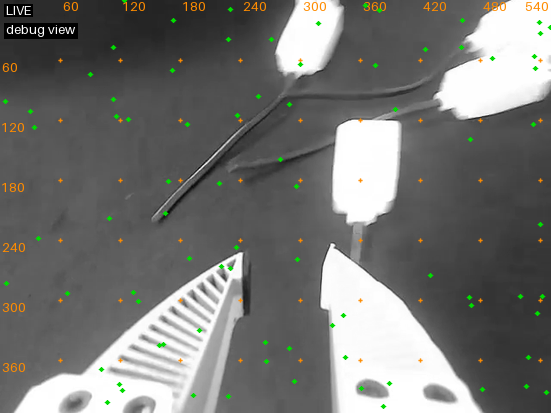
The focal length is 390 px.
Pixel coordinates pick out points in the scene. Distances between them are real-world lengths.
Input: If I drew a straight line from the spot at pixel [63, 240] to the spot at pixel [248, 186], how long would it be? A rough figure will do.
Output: ~113 millimetres.
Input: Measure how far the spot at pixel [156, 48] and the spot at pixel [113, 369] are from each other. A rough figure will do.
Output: ~279 millimetres.
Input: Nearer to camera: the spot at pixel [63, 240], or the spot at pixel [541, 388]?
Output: The spot at pixel [541, 388].
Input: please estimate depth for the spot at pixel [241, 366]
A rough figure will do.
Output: ~181 millimetres.
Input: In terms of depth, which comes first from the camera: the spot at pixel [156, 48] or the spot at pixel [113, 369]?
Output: The spot at pixel [113, 369].
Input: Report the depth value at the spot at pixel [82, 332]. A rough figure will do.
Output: ~200 millimetres.
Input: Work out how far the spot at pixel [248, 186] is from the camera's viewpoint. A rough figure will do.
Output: ~229 millimetres.
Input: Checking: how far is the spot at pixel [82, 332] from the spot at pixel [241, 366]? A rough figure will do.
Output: ~85 millimetres.
